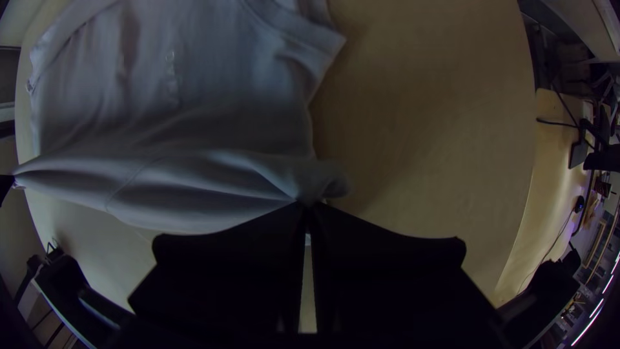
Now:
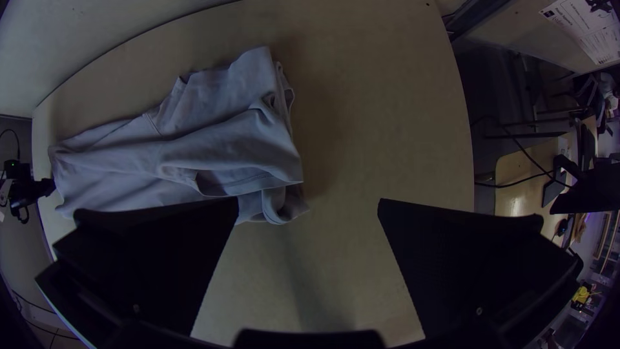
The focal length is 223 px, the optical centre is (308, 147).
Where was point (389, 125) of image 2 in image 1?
out of view
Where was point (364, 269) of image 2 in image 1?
[421, 158]
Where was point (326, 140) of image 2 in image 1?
out of view
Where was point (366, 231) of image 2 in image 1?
[426, 86]
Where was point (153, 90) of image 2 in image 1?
out of view
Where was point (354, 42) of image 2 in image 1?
out of view
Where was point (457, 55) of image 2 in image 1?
out of view
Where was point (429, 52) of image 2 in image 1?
out of view
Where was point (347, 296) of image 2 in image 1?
[390, 211]
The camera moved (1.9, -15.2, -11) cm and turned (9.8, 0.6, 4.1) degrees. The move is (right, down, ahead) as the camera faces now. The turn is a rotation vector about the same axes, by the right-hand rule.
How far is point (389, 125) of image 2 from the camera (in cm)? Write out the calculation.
Same point in image 1: out of view, so can't triangulate
Estimated depth ≈ 29.6 cm
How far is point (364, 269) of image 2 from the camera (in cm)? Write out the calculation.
Same point in image 1: (421, 158)
Lens distortion: too large to triangulate
Estimated depth ≈ 29.4 cm
